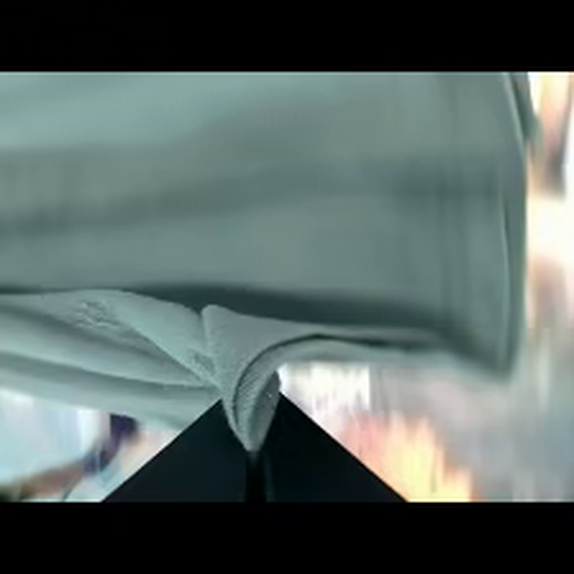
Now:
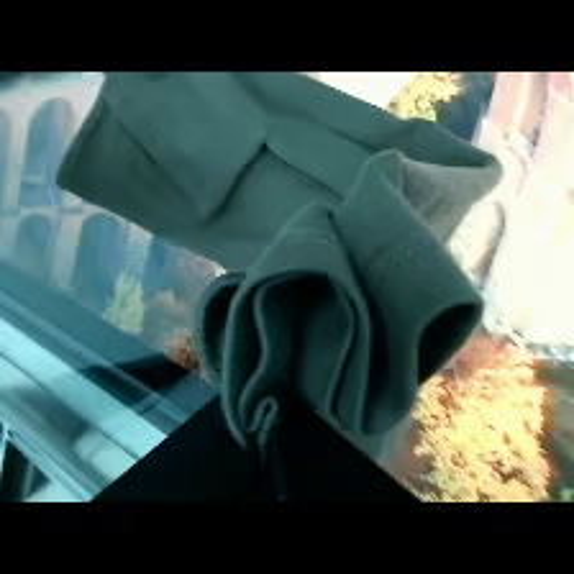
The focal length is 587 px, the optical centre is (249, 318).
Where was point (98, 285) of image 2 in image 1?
out of view
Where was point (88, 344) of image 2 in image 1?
out of view
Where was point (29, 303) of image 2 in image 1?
out of view
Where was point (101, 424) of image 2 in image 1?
out of view
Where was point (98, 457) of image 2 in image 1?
out of view
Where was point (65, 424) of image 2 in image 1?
out of view
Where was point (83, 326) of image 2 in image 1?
out of view
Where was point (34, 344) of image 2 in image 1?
out of view
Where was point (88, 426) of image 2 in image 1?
out of view
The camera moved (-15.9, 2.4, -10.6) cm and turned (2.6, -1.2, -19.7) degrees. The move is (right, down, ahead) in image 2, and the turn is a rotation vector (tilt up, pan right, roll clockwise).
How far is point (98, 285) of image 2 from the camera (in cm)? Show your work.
Same point in image 1: out of view, so can't triangulate
Estimated depth ≈ 62.9 cm
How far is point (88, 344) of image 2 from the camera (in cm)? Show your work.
Same point in image 1: out of view, so can't triangulate
Estimated depth ≈ 64.3 cm
